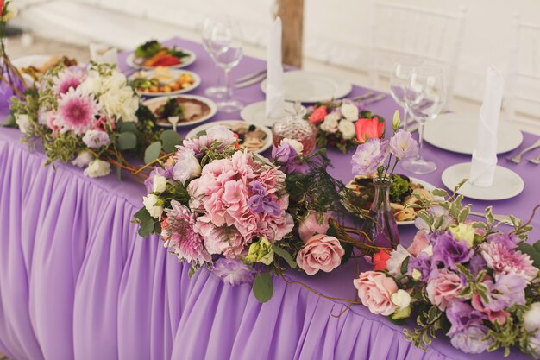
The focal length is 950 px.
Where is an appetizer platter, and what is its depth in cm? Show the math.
Pixel: (396, 196)
Edges: (347, 187), (437, 198)
Size in pixels = √((437 - 347)² + (198 - 187)²) = 91 px
Actual size ≈ 18.0 cm
Distance from the camera = focal length × actual size / size in pixels = 950 × 18.0 / 91 = 187.9 cm
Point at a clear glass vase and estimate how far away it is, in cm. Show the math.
Pixel: (381, 217)
Edges: (379, 178), (383, 247)
Size in pixels = √((383 - 379)² + (247 - 178)²) = 69 px
Actual size ≈ 12.5 cm
Distance from the camera = focal length × actual size / size in pixels = 950 × 12.5 / 69 = 172.1 cm
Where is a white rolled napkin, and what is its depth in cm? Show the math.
Pixel: (487, 131)
Edges: (480, 186), (494, 66)
Size in pixels = √((494 - 480)² + (186 - 66)²) = 121 px
Actual size ≈ 24.2 cm
Distance from the camera = focal length × actual size / size in pixels = 950 × 24.2 / 121 = 190.0 cm
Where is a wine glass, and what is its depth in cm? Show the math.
Pixel: (423, 109)
Edges: (417, 173), (427, 65)
Size in pixels = √((427 - 417)² + (173 - 65)²) = 108 px
Actual size ≈ 22.2 cm
Distance from the camera = focal length × actual size / size in pixels = 950 × 22.2 / 108 = 195.3 cm
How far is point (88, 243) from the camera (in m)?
2.14
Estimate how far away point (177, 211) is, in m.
1.71
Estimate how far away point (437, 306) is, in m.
1.54
